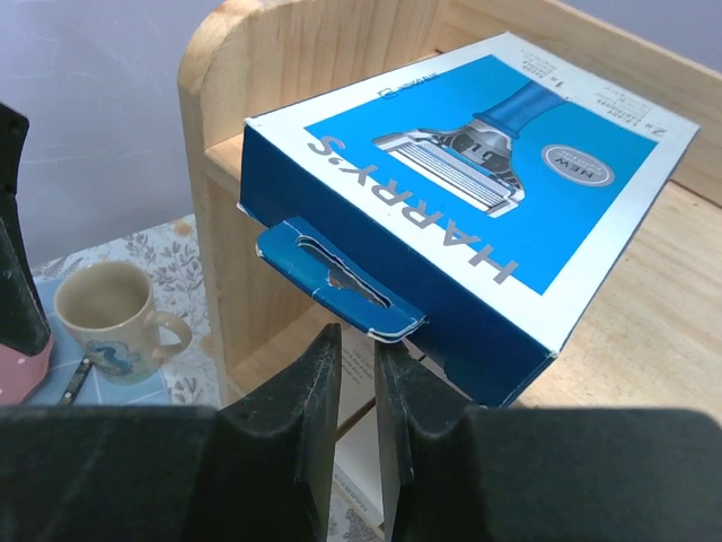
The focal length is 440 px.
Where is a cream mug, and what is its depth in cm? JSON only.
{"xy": [104, 302], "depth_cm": 49.7}
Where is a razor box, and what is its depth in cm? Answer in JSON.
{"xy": [455, 198], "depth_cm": 13.5}
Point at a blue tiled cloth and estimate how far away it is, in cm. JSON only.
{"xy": [98, 392], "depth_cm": 53.0}
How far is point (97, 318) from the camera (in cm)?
49.6
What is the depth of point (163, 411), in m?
0.034
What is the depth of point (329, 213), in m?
0.129
